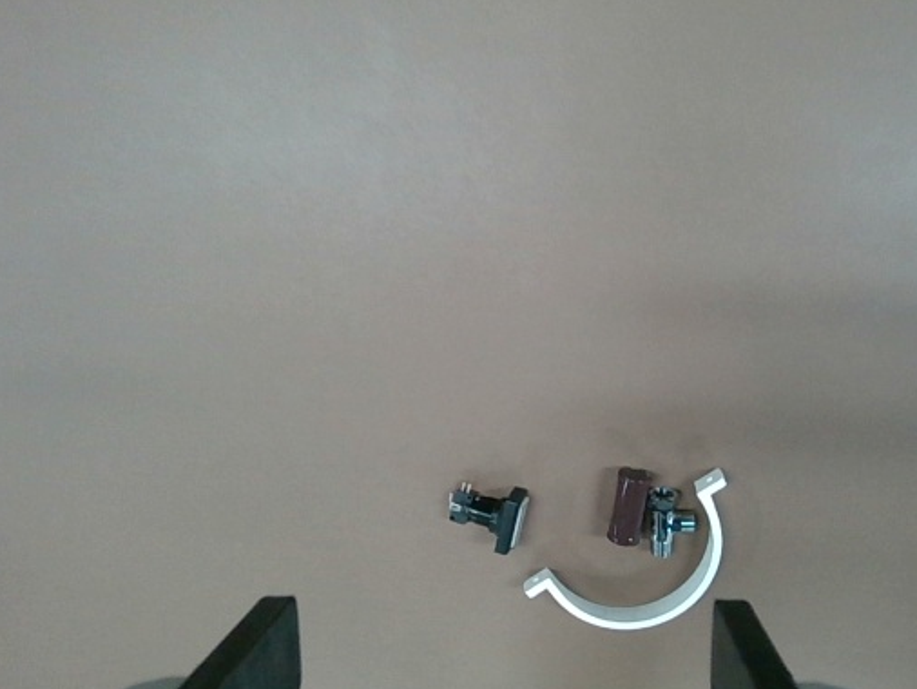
How far must the arm move sideways so the gripper is aligned with the brown cylinder located at (635, 483)? Roughly is fine. Don't use digits. -> Right eight centimetres.
How much further along its pointing direction must the tool tip go to reach the level of the brown cylinder located at (635, 483)? Roughly is fine. Don't use digits. -> Forty-one centimetres.
